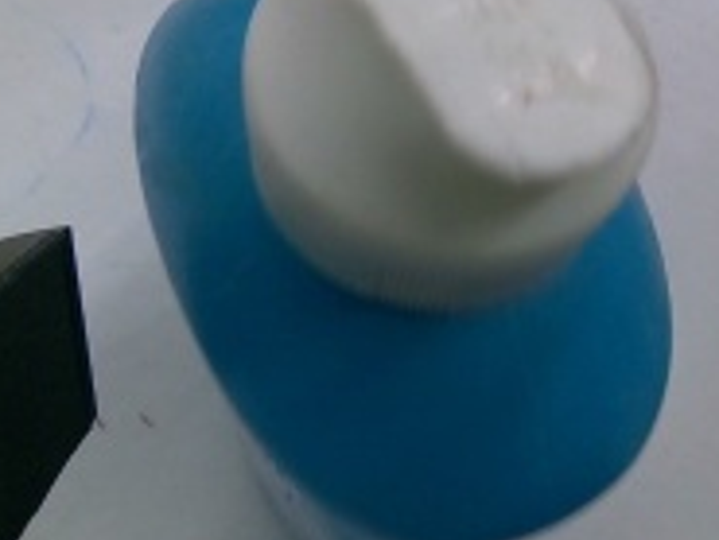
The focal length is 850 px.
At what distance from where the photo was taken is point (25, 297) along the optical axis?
0.087m

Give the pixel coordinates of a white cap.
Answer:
(456, 95)

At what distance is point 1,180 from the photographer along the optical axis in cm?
26.4

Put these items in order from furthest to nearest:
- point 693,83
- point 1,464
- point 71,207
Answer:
point 693,83, point 71,207, point 1,464

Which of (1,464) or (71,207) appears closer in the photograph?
(1,464)

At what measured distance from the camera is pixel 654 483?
0.243m

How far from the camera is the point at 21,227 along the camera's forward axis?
259mm

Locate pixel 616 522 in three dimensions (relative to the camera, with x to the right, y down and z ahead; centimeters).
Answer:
(7.3, 7.2, 23.8)

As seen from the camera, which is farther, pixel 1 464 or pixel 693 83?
pixel 693 83

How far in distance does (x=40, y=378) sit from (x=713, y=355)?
8.72 inches

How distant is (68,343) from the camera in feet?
0.316

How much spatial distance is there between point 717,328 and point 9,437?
0.754 ft

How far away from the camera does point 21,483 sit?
87 millimetres

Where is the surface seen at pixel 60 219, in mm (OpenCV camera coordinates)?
(-90, -15, 260)

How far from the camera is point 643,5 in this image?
0.305 metres

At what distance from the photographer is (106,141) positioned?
0.271m

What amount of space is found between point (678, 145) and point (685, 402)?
90mm
